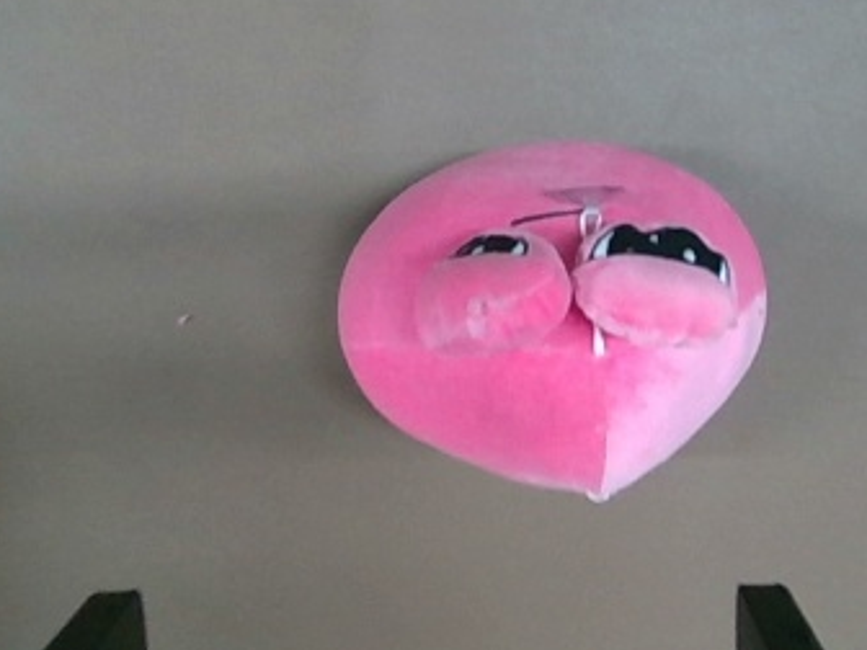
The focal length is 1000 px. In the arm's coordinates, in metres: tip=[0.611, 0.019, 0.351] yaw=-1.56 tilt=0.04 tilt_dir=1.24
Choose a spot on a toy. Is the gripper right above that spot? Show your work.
Toy: pixel (550, 305)
Spot straight below the gripper: (498, 346)
Offset right in the picture ≈ 0.019 m
Offset up in the picture ≈ 0.021 m
Picture right, in the arm's axes = (cos(yaw), sin(yaw)) = (cos(-1.56), sin(-1.56)) = (0.011, -1.000)
Picture up, in the arm's axes = (-sin(yaw), cos(yaw)) = (1.000, 0.011)
Move = offset right · picture right + offset up · picture up = 0.019 · (0.011, -1.000) + 0.021 · (1.000, 0.011) = (0.021, -0.019) m
New position = tip + move = (0.611, 0.019) + (0.021, -0.019) = (0.632, 0.000) m
Distance to move = √(0.021² + (-0.019)²) = 0.028 m
Lined up (within 0.02 m)? 0.028 ≥ 0.02, so no
